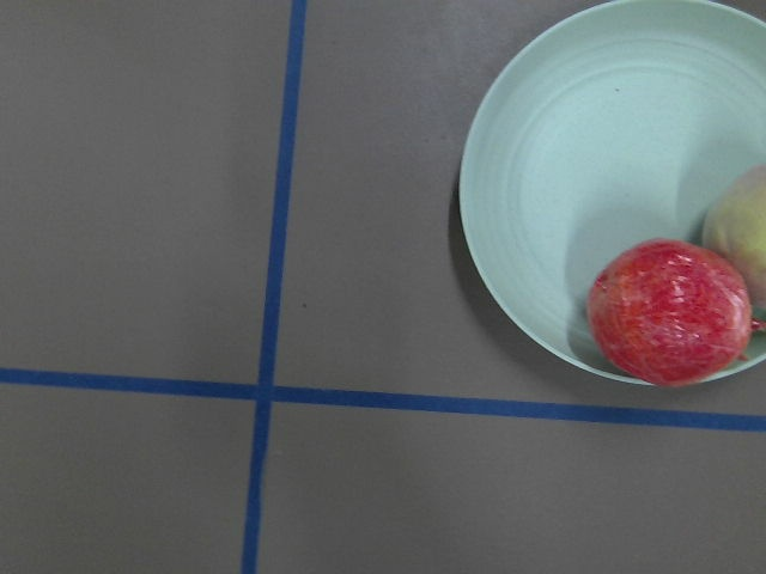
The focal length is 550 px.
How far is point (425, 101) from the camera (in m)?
0.358
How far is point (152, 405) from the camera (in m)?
0.358
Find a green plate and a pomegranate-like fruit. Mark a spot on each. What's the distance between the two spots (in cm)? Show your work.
Green plate: pixel (624, 120), depth ≈ 34.6 cm
Pomegranate-like fruit: pixel (668, 304), depth ≈ 26.7 cm
Offset in the image plane ≈ 11.4 cm
Depth offset = 34.6 - 26.7 = 7.9 cm
Total distance = √(offset in the image plane² + depth offset²) = √(11.4² + 7.9²) = 13.9 cm
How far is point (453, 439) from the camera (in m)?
0.348
